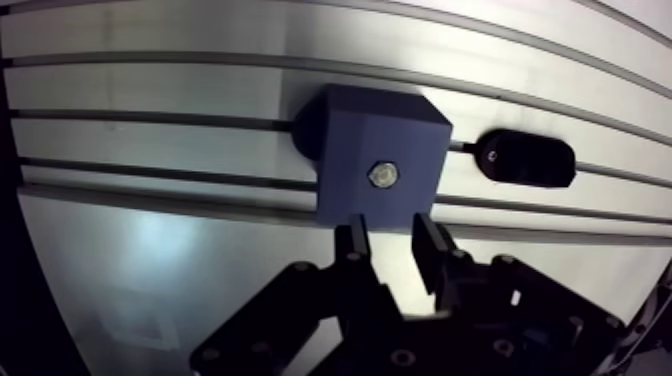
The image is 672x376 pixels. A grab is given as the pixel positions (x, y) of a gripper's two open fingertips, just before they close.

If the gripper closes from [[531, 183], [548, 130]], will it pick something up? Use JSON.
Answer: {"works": true}

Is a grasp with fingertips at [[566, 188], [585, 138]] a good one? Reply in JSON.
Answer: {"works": false, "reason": "slips"}

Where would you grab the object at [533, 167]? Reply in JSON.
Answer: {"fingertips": [[525, 193], [532, 114]]}

